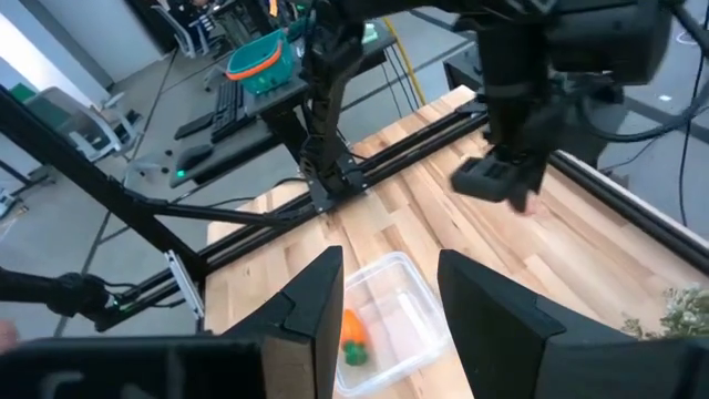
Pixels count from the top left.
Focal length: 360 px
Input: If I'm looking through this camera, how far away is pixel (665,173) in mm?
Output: 1468
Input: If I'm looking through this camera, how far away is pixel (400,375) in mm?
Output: 465
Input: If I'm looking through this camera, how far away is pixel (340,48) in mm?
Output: 454
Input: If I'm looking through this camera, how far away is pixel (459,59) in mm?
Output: 1390
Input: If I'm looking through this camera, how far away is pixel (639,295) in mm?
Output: 450
